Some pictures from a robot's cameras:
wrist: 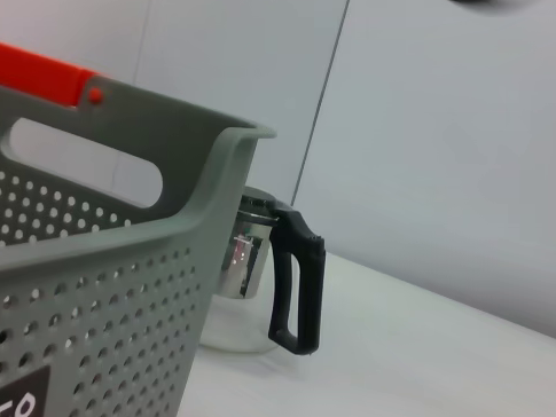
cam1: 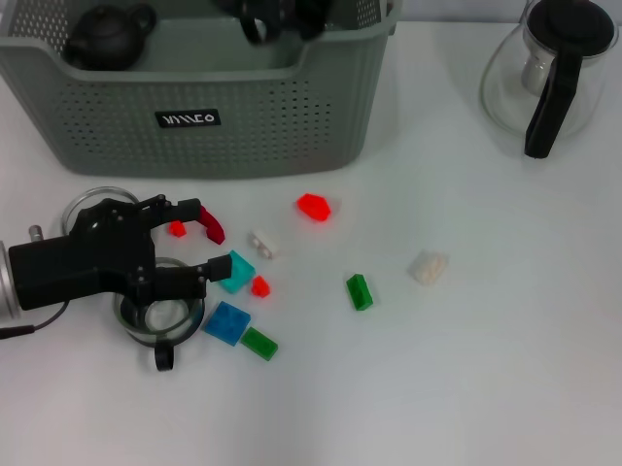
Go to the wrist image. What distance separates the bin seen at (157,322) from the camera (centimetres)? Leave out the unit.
28.7
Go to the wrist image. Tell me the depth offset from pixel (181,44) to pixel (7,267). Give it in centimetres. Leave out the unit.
-78.8
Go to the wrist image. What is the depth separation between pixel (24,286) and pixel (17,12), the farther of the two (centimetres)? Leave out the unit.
77.7
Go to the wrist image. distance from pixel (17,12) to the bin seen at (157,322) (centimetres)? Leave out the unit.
81.6
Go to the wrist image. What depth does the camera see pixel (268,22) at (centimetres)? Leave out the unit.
91.6
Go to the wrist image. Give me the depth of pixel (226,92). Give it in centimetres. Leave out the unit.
95.7
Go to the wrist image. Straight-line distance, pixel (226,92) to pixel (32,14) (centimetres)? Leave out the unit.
28.5
